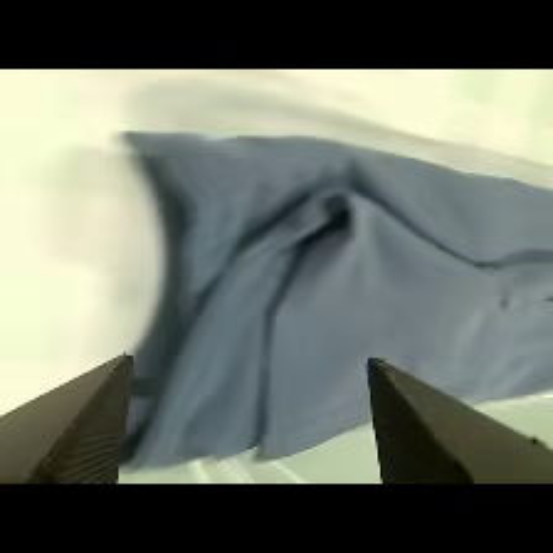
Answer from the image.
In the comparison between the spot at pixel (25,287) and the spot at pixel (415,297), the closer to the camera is the spot at pixel (25,287).
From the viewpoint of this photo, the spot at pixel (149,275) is 27 cm away.
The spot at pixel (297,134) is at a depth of 28 cm.
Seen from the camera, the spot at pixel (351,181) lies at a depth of 30 cm.
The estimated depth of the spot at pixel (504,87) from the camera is 34 cm.
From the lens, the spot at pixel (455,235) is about 36 cm away.
